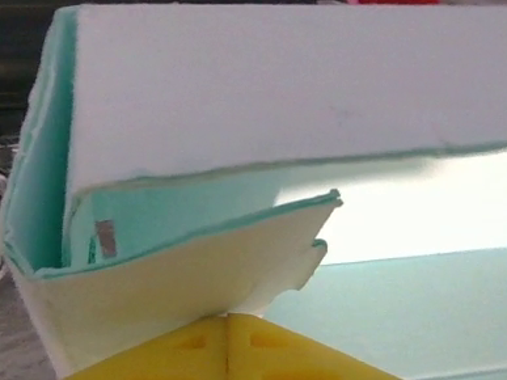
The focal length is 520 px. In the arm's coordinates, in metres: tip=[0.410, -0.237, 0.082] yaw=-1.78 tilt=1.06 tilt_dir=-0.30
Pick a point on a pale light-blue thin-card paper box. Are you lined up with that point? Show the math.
Pale light-blue thin-card paper box: at (342, 87)
Where the gripper would land if lowered straight down: (223, 346)
Gap right in the picture ≈ 0.010 m
Gap up in the picture ≈ 0.024 m
Picture right, in the arm's axes = (cos(yaw), sin(yaw)) = (cos(-1.78), sin(-1.78)) = (-0.208, -0.978)
Picture up, in the arm's axes = (-sin(yaw), cos(yaw)) = (0.978, -0.208)
Move = gap right × picture right + gap up × picture up = 0.010 × (-0.208, -0.978) + 0.024 × (0.978, -0.208) = (0.021, -0.015) m
New position = tip + move = (0.410, -0.237) + (0.021, -0.015) = (0.431, -0.252) m
Length of the move = √(0.021² + (-0.015)²) = 0.026 m
Lined up (within 0.02 m)? 0.026 ≥ 0.02, so no
